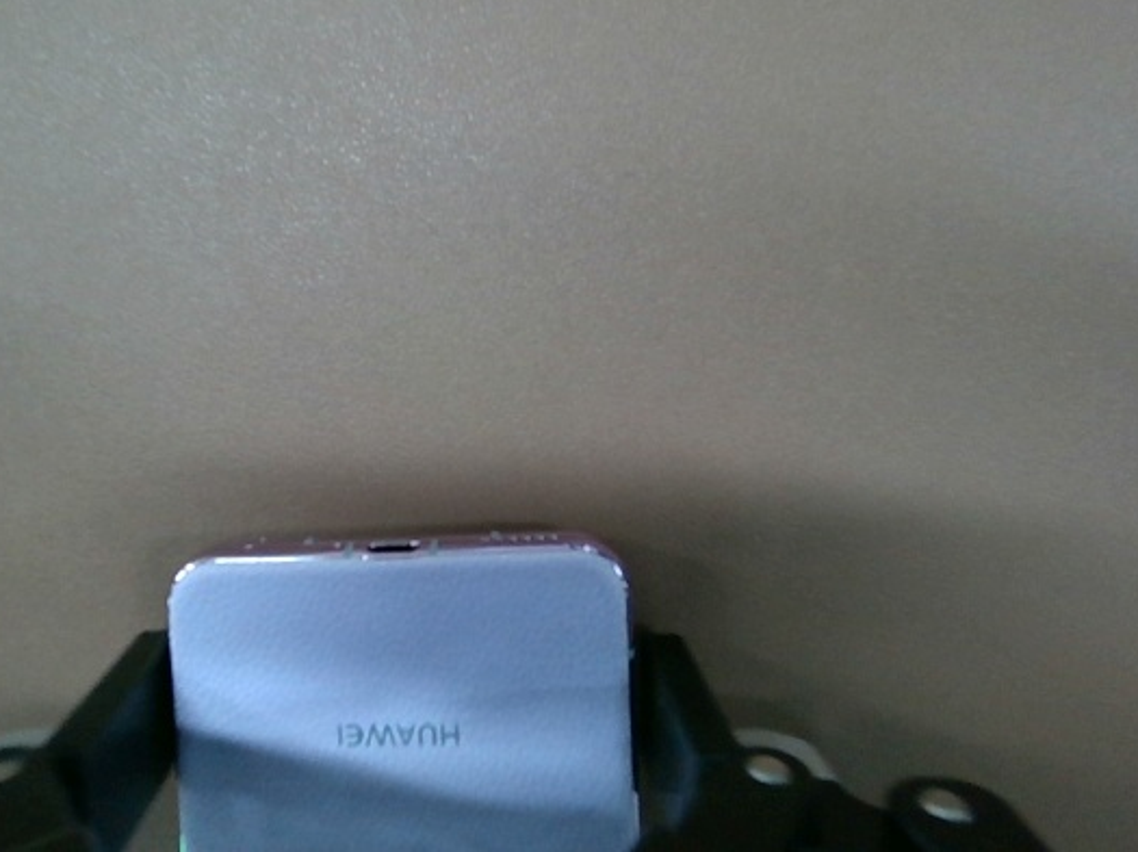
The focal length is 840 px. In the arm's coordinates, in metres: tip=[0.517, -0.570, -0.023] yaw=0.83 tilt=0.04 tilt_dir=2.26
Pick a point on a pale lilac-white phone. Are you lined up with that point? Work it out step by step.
Pale lilac-white phone: pixel (386, 694)
Going straight down, the gripper lands at: (411, 658)
Offset right in the image ≈ -0.002 m
Offset up in the image ≈ 0.010 m (measured in the arm's xy plane; from this camera angle, the point appears below the landing spot)
Image right, in the arm's axes = (cos(yaw), sin(yaw)) = (cos(0.83), sin(0.83)) = (0.675, 0.738)
Image up, in the arm's axes = (-sin(yaw), cos(yaw)) = (-0.738, 0.675)
Move = offset right × image right + offset up × image up = -0.002 × (0.675, 0.738) + 0.010 × (-0.738, 0.675) = (-0.009, 0.005) m
Goal = tip + move = (0.517, -0.570) + (-0.009, 0.005) = (0.508, -0.565) m
Length of the move = √((-0.009)² + 0.005²) = 0.010 m
Lined up (within 0.02 m)? 0.010 < 0.02, so yes
